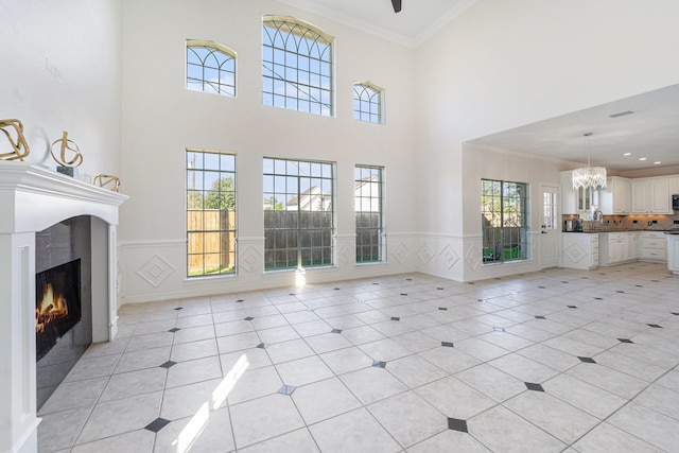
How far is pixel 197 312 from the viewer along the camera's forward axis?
4.20 metres

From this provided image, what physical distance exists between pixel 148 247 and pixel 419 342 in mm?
4442

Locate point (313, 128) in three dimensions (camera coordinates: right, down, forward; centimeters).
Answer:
(-55, -206, 604)

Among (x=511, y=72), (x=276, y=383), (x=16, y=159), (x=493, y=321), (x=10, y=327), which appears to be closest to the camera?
(x=10, y=327)

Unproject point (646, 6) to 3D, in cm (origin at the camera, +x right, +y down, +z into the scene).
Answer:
(382, -273, 356)

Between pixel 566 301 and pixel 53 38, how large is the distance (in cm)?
703

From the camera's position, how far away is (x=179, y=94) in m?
4.93

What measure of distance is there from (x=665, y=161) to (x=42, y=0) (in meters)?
12.8

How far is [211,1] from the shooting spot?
517 cm

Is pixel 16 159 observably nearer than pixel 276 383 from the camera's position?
Yes

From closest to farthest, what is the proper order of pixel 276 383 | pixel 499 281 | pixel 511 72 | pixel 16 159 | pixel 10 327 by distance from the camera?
pixel 10 327 < pixel 16 159 < pixel 276 383 < pixel 511 72 < pixel 499 281

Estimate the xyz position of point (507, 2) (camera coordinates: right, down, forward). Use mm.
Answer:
(3028, -4031, 5156)

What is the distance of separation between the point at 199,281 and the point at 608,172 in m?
12.2

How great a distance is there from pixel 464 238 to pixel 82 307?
6235mm

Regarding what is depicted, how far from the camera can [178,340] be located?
10.7ft

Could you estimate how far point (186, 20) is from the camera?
16.4 ft

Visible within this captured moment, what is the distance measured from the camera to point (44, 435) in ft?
5.93

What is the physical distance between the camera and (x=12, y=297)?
143cm

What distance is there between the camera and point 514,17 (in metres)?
5.07

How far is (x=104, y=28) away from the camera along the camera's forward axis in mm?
3668

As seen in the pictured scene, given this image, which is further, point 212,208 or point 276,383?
point 212,208

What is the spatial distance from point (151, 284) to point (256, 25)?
513 centimetres
